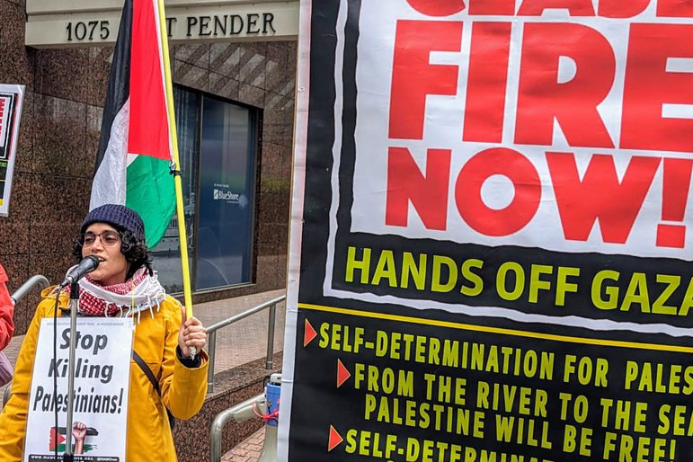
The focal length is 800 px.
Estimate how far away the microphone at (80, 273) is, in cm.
250.6
